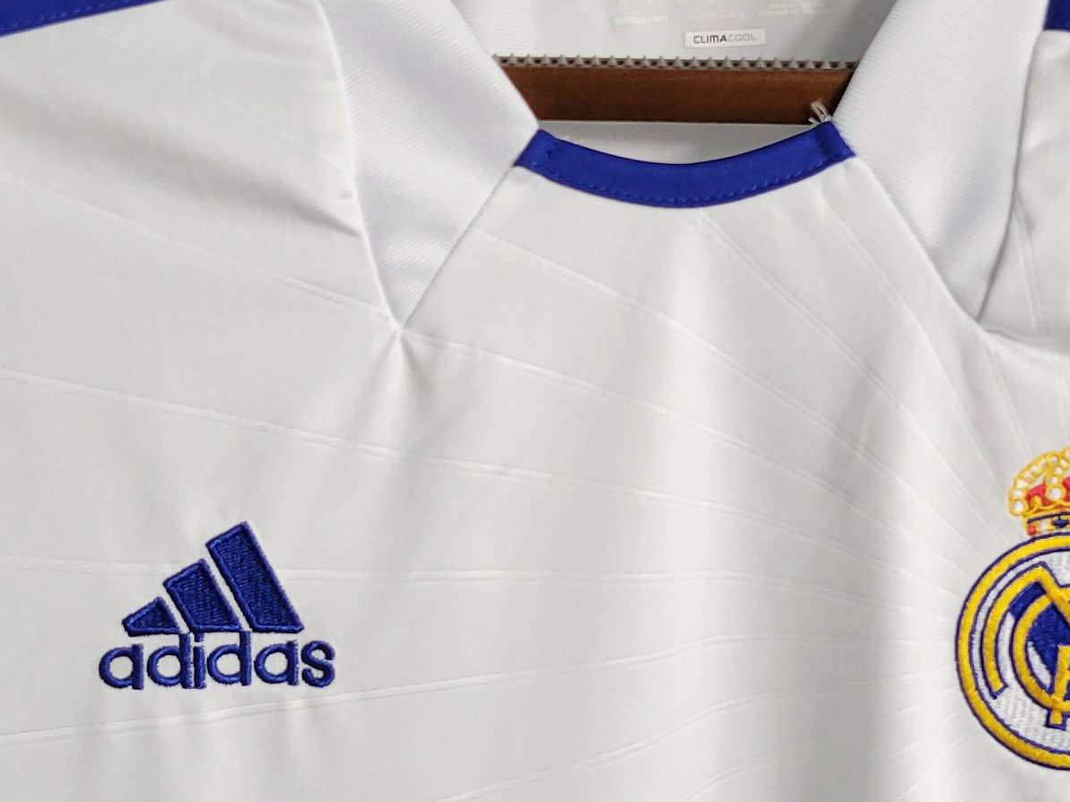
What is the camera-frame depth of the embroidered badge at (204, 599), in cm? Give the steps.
Edge pixels: (100, 656), (336, 655)
Physical span parallel to the image plane ≈ 5.6 cm
Span in the image = √((336 - 100)² + (656 - 655)²) = 236 px
Focal length ≈ 2710 px
Distance from the camera = focal length × physical span / span in the image = 2710 × 5.6 / 236 = 64.3 cm
